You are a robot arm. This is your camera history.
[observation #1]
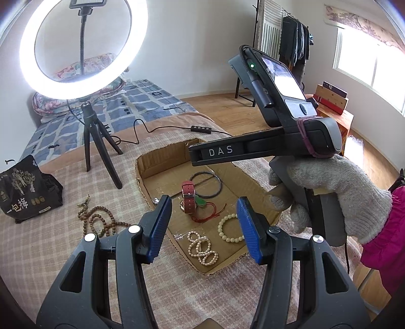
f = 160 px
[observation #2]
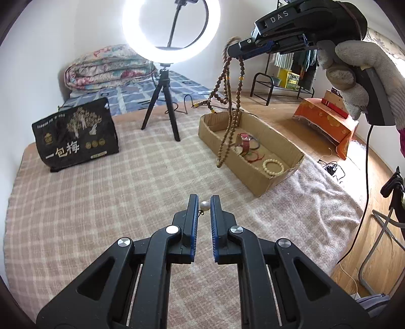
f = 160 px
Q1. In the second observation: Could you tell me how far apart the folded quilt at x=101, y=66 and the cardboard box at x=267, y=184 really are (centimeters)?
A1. 117.4 cm

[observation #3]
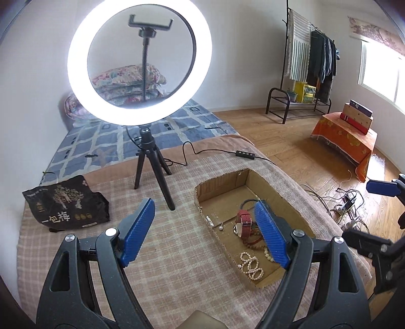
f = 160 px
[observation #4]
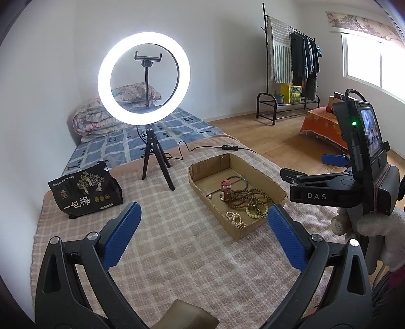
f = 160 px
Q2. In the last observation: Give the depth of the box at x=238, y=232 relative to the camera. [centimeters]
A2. 28.8 cm

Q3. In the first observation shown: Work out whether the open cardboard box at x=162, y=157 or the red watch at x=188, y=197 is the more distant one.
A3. The open cardboard box

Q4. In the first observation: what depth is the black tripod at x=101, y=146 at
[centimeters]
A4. 28.6 cm

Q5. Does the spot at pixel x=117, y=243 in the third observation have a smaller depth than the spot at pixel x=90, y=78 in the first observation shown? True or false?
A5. True

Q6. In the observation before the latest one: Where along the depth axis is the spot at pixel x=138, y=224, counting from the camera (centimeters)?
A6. 8.2 cm

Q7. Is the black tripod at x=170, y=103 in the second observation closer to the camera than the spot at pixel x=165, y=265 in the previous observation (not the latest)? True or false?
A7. False

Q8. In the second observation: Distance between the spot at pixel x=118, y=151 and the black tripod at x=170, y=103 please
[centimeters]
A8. 18.9 cm

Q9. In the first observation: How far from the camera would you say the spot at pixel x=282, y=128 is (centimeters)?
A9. 10.6 cm

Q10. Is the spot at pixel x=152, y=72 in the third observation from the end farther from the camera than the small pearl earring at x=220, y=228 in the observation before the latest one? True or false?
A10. True

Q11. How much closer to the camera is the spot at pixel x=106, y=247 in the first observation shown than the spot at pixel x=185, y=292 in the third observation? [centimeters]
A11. 14.4 cm

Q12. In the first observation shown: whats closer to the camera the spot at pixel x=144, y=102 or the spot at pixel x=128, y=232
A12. The spot at pixel x=128, y=232

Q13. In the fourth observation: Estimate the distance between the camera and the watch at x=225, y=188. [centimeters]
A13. 39.1 cm

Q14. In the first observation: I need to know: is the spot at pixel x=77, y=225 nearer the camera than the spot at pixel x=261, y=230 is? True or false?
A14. False

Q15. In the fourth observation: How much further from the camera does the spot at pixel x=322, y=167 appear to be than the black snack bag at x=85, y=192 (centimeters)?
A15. 64.1 cm

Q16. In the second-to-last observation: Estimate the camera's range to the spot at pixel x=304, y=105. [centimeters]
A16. 220.0 cm

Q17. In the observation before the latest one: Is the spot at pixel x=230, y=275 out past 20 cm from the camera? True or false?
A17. True

